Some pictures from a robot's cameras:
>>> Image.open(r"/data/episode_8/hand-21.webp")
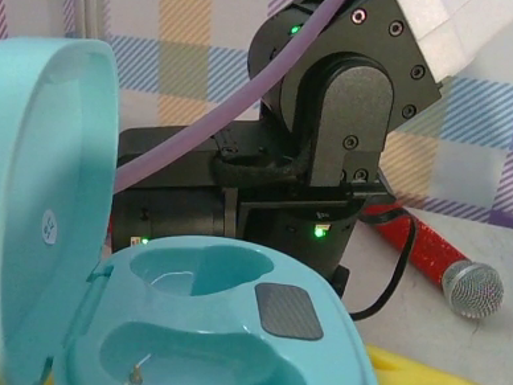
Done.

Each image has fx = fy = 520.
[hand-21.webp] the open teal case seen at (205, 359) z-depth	6.9 cm
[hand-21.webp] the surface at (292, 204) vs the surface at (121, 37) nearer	the surface at (292, 204)
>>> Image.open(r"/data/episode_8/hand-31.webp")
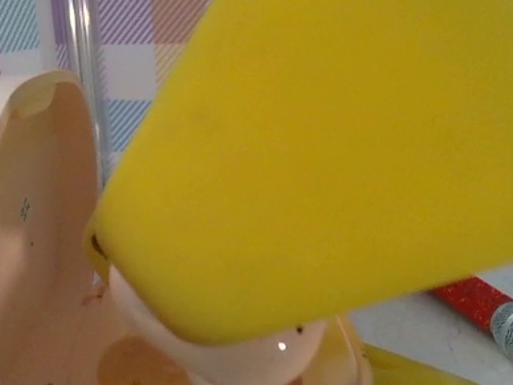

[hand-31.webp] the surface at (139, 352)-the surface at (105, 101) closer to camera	the surface at (139, 352)
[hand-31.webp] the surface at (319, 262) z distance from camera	3.5 cm
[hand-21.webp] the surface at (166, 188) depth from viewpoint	24.0 cm
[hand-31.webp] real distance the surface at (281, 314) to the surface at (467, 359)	50.5 cm
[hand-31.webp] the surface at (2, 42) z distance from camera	64.8 cm
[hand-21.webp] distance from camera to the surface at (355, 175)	23.5 cm
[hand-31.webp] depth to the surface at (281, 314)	3.7 cm
